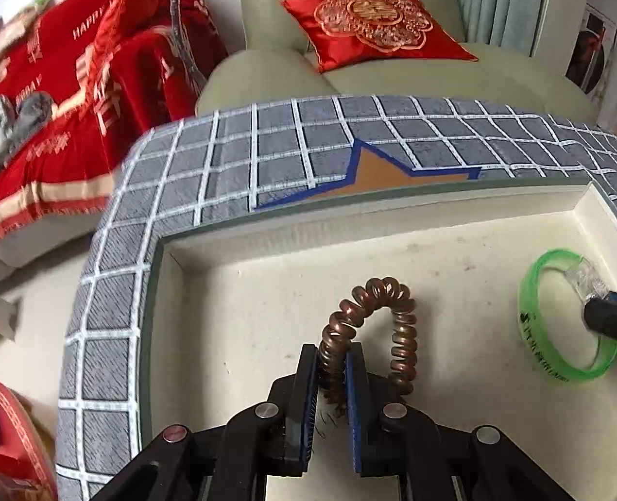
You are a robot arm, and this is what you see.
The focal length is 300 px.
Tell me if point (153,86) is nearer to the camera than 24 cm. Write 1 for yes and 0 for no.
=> 0
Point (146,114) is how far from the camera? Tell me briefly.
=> The distance from the camera to point (146,114) is 55.6 cm.
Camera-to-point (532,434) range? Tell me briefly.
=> The estimated depth of point (532,434) from the camera is 8.8 cm.
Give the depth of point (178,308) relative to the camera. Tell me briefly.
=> From the lens, point (178,308) is about 14.0 cm away.
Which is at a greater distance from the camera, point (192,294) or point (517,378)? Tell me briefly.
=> Of point (192,294) and point (517,378), the one sitting further away is point (192,294).
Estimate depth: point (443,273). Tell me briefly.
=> The distance from the camera to point (443,273) is 14.6 cm.
